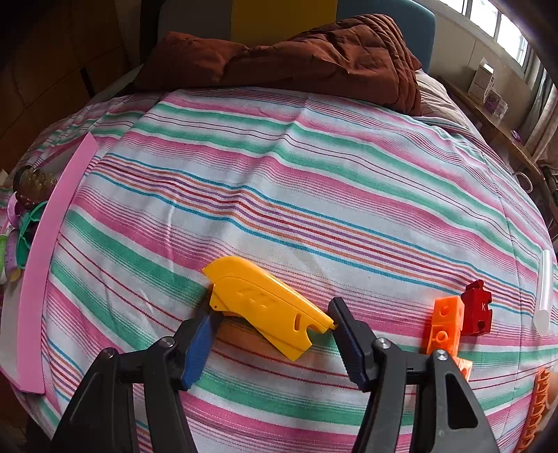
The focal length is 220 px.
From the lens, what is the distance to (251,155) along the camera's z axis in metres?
0.181

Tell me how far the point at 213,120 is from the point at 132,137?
101 millimetres

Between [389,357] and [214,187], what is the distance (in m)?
0.160

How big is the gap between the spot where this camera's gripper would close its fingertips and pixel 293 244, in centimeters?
4.0

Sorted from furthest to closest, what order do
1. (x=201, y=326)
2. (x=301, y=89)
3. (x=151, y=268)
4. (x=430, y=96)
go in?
1. (x=430, y=96)
2. (x=301, y=89)
3. (x=151, y=268)
4. (x=201, y=326)

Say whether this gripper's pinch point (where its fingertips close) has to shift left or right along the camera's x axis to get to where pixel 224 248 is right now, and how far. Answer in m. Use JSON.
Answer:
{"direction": "left", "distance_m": 0.033}

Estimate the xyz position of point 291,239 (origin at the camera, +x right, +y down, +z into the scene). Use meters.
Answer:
(0.012, -0.003, 0.144)

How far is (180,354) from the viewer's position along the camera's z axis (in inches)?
2.75

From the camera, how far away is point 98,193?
151mm

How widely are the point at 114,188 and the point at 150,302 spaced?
12.4cm

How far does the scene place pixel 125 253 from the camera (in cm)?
13.1

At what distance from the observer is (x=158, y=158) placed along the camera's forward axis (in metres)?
0.179

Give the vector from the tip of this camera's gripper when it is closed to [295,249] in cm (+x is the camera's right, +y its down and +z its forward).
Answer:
(1.3, -3.2, 1.2)

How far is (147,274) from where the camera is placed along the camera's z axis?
126 mm

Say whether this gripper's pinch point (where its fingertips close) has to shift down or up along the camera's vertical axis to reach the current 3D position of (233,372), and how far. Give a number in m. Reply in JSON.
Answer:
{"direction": "down", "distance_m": 0.035}

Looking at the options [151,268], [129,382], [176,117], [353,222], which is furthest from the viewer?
[176,117]

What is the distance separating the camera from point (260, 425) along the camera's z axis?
0.087 metres

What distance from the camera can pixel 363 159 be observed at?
0.186 meters

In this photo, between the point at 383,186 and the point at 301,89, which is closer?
the point at 383,186

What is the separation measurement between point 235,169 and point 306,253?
0.094m

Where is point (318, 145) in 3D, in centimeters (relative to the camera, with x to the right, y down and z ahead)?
(4.3, -9.6, 19.1)

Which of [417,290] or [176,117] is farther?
[176,117]

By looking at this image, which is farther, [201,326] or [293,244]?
[293,244]

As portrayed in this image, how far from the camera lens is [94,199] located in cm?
14.7

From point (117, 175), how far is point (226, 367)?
200 mm

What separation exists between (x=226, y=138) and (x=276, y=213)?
10.5 cm

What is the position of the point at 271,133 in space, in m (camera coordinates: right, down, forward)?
(-0.003, -0.112, 0.198)
